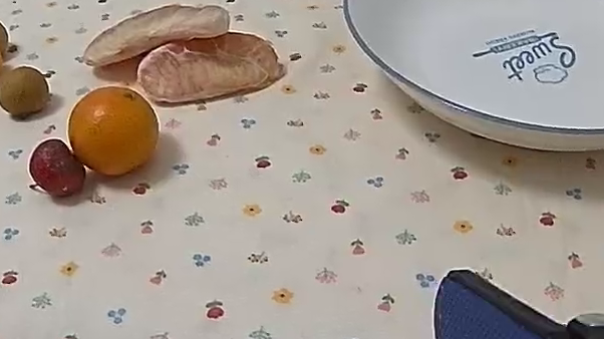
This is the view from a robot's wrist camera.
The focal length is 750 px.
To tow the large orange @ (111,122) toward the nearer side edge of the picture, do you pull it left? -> Yes.
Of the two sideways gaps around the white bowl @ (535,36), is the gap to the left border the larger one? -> Yes.
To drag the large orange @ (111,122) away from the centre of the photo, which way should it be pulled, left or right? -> Left.
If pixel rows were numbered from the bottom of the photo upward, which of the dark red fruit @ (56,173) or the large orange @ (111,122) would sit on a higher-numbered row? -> The large orange.
